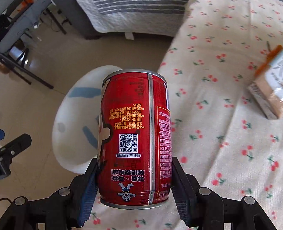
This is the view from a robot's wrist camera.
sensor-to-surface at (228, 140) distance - 0.154 meters
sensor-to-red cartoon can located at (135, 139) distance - 0.089 meters
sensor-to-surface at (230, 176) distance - 0.137 meters
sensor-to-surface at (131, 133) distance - 0.090 meters
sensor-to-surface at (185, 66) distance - 0.197 meters
